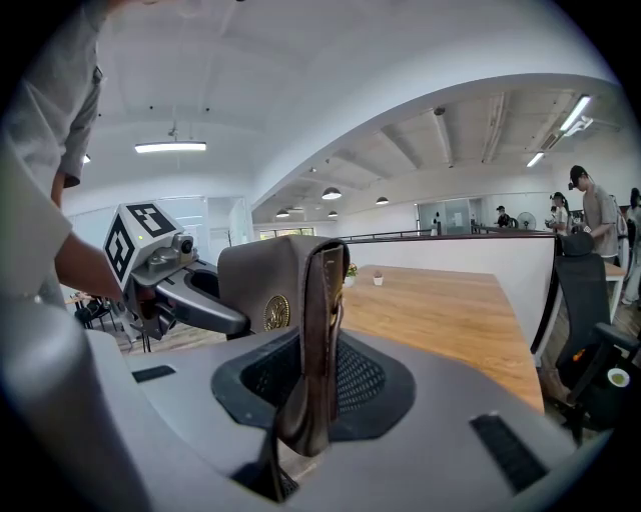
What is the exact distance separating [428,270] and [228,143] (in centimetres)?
446.3

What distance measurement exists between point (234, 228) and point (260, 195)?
168.2 cm

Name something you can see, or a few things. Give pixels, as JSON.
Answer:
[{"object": "backpack", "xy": [294, 300]}]

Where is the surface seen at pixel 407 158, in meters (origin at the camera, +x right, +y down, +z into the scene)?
(3.028, -3.333, 4.411)

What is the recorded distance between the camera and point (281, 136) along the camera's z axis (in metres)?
2.39

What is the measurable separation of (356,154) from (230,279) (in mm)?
5358

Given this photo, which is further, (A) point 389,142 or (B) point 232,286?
(A) point 389,142

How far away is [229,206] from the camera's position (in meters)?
3.88

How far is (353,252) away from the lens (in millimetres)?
1614

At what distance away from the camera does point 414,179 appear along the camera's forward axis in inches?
205.46

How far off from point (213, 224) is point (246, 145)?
2433mm

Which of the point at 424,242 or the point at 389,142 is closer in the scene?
the point at 424,242

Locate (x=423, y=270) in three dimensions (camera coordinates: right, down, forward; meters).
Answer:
(0.787, 0.139, 1.038)

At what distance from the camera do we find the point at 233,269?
0.14 metres

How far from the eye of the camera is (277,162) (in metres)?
2.60

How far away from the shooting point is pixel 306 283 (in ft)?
0.31

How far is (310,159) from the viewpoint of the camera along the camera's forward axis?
1991 millimetres

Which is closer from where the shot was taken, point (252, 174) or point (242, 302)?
point (242, 302)
